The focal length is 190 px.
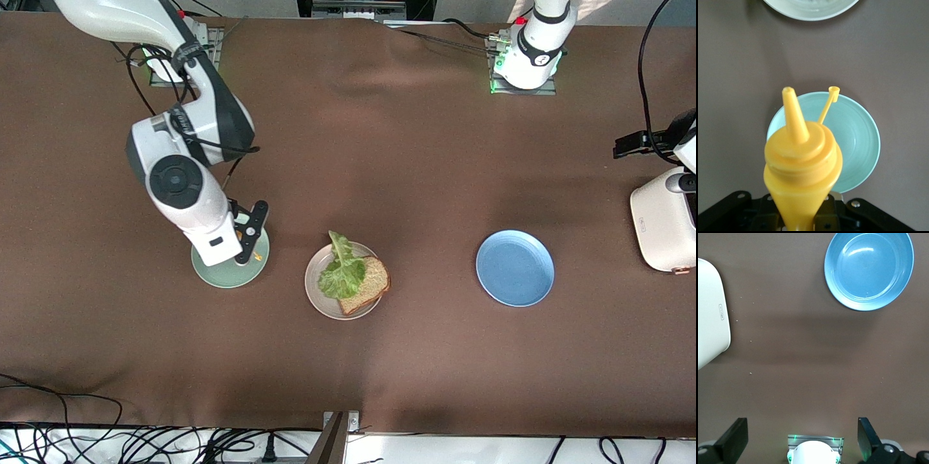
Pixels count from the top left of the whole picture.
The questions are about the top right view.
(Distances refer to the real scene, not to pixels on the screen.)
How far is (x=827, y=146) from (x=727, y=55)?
0.30 metres

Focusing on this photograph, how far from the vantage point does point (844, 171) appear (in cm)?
35.3

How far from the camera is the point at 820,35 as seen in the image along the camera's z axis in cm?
30.0

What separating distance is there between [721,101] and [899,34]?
32.8cm

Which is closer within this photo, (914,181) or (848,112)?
(848,112)

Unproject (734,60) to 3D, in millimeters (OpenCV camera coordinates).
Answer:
(-135, -94, 329)

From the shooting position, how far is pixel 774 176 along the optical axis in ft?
0.31

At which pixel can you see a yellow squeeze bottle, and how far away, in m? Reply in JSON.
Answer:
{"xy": [800, 166], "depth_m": 0.089}

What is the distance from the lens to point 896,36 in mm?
286

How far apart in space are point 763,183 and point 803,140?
34.0cm

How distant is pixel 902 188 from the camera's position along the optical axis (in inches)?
14.24

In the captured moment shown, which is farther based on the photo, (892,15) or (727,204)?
(892,15)

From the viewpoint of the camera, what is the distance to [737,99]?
1.143 feet

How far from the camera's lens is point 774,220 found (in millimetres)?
90

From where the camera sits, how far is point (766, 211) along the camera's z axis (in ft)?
0.34

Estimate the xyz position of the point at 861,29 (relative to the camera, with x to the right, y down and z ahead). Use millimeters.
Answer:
(76, -137, 290)

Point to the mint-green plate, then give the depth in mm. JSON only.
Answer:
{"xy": [858, 144], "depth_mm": 336}

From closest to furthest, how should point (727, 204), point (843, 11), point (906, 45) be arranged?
point (727, 204) < point (843, 11) < point (906, 45)

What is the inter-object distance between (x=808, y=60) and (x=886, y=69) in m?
0.13
